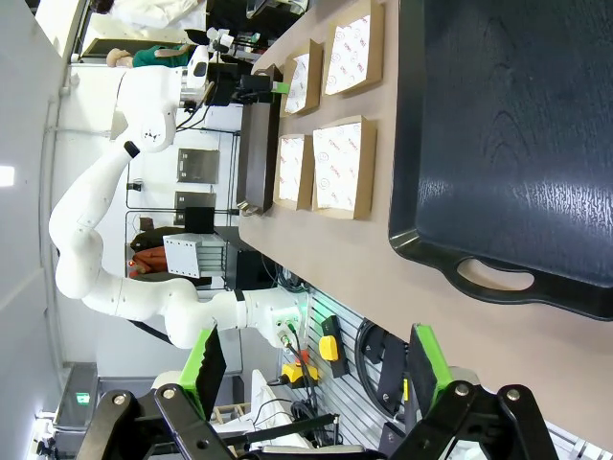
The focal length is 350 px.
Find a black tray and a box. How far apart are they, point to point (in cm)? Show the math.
Black tray: pixel (503, 157), depth ≈ 28.1 cm
Box: pixel (346, 143), depth ≈ 51.1 cm
Difference across the image ≈ 14.1 cm
Depth difference = 51.1 - 28.1 = 23.0 cm
Straight-line distance = √(difference across the image² + depth difference²) = √(14.1² + 23.0²) = 27.0 cm
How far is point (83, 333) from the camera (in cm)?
366.8
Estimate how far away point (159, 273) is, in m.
3.706
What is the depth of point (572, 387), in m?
0.210
